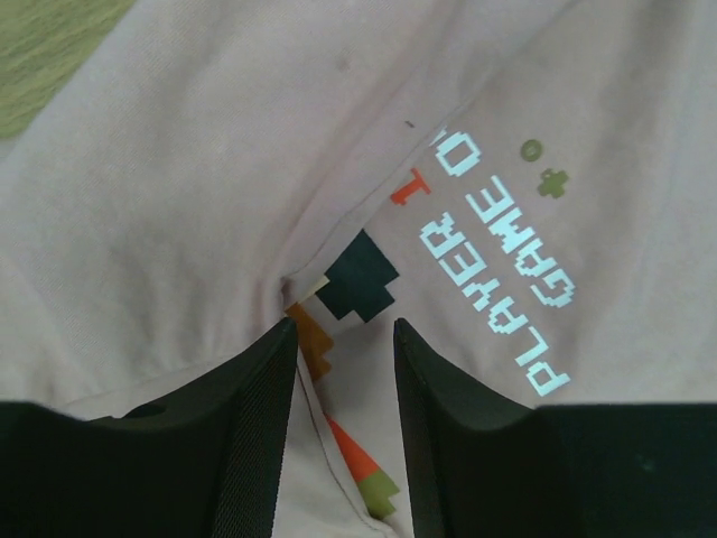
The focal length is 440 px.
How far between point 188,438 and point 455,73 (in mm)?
128

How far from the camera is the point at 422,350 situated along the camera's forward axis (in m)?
0.112

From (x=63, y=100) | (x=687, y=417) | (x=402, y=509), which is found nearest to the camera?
(x=687, y=417)

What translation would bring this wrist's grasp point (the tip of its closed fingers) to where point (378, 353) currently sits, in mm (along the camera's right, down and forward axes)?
(13, 11, 14)

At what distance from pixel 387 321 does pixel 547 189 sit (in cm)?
7.3

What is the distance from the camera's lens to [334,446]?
0.564 ft

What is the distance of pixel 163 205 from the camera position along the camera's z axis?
0.464ft

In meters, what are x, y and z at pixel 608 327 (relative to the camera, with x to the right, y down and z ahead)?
(0.095, 0.020, 0.166)

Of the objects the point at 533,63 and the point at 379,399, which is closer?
the point at 533,63

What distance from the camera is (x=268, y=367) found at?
0.103 metres

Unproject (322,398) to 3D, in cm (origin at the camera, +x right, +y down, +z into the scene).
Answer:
(-1.5, 4.7, 16.7)

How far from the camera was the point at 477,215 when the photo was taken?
15.2cm

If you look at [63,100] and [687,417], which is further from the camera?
[63,100]

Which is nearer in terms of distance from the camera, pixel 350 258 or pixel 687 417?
pixel 687 417

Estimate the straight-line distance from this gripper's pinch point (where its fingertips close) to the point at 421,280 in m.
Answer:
0.033

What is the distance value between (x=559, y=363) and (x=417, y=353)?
0.286 feet

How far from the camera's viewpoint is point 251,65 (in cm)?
13.3

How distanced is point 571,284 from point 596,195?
0.033 metres

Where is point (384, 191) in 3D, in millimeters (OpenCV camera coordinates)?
(8, -28, 145)

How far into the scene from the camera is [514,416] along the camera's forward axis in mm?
68

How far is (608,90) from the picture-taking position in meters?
0.144

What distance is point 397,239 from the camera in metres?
0.153

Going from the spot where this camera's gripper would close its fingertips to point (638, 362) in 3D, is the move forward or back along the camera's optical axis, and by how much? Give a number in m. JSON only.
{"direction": "forward", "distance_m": 0.022}

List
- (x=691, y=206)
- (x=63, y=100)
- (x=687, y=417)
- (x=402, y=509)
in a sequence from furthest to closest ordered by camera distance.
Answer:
(x=402, y=509)
(x=691, y=206)
(x=63, y=100)
(x=687, y=417)

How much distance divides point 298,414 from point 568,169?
0.131m

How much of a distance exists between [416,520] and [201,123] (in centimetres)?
12.5

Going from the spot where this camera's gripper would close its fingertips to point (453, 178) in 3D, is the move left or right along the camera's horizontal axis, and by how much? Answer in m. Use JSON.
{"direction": "right", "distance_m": 0.037}
